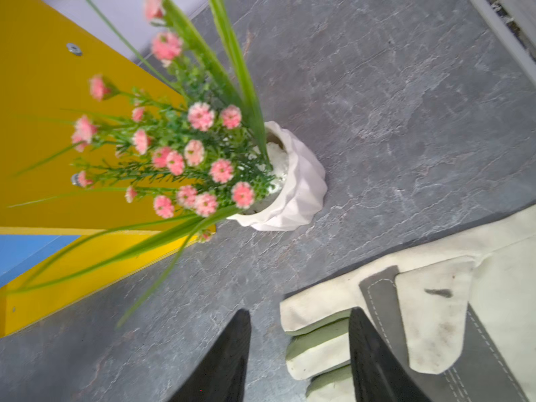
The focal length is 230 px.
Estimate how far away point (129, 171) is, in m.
0.151
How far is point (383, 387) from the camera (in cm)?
6.2
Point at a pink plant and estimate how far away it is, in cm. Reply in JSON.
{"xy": [200, 113], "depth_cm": 9.4}
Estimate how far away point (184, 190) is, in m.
0.108
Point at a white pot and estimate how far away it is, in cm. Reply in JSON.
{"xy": [289, 212], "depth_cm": 18.5}
